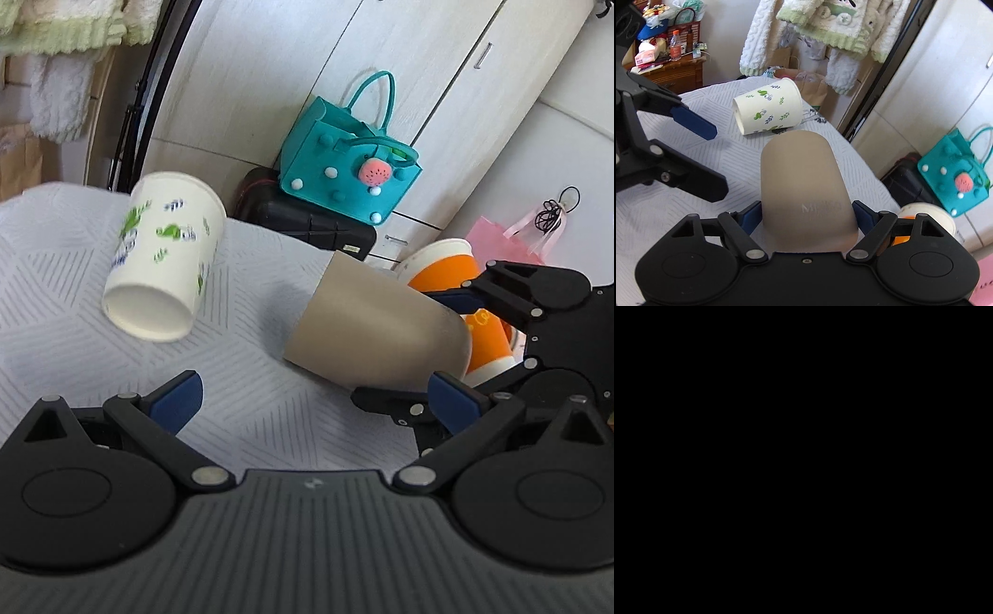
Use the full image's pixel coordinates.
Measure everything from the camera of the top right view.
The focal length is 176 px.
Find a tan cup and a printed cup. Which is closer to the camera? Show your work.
Tan cup: at (804, 188), depth ≈ 11.3 cm
Printed cup: at (768, 108), depth ≈ 20.7 cm
Comparison: 11.3 < 20.7
Closer: tan cup
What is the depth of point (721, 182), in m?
0.09
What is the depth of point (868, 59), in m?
0.77
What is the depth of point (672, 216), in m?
0.14
